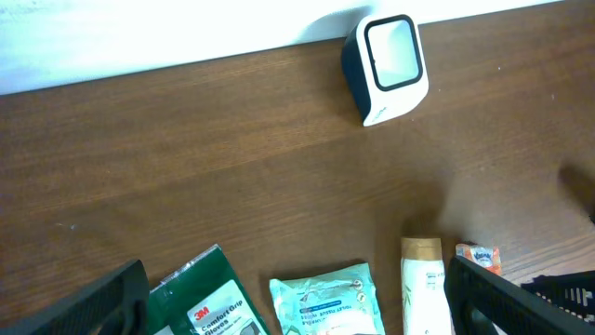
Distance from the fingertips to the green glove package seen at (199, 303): 11 inches.
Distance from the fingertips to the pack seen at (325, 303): 11 inches.
